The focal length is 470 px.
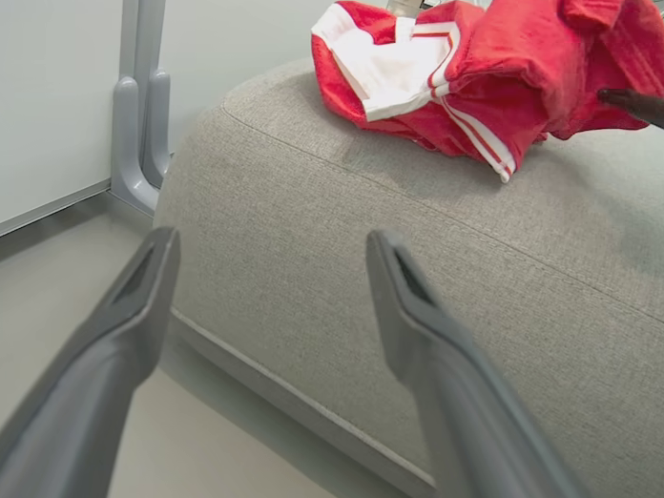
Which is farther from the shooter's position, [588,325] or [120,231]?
[120,231]

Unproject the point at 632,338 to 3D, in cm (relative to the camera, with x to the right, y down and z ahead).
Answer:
(19.3, 5.7, 33.2)

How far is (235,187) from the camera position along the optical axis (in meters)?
0.381

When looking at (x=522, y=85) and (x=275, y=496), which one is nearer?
(x=522, y=85)

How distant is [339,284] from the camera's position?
0.370 metres

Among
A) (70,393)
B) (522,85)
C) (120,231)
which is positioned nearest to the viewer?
(70,393)

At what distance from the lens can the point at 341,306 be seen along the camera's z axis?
37.6cm

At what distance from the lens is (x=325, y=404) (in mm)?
436

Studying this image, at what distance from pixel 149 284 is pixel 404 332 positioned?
0.047 m

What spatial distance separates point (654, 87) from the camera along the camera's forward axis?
0.365 m

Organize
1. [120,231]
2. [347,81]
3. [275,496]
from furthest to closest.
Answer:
[120,231] > [275,496] > [347,81]

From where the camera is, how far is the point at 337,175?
0.364 metres

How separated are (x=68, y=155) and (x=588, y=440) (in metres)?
0.620

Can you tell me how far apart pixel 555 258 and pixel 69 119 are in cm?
54.8

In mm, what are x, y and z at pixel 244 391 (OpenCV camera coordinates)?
(-102, 169, 554)

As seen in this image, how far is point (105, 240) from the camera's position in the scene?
66.2cm

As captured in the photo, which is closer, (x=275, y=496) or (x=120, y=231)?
(x=275, y=496)

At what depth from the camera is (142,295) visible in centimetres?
8.0

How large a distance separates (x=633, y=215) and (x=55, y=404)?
419 mm

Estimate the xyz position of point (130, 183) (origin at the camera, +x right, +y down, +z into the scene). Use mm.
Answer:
(-301, -99, 662)

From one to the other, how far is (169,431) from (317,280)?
25.7cm

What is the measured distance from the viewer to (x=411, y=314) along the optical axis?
8.7 centimetres

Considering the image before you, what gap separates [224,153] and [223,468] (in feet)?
1.054
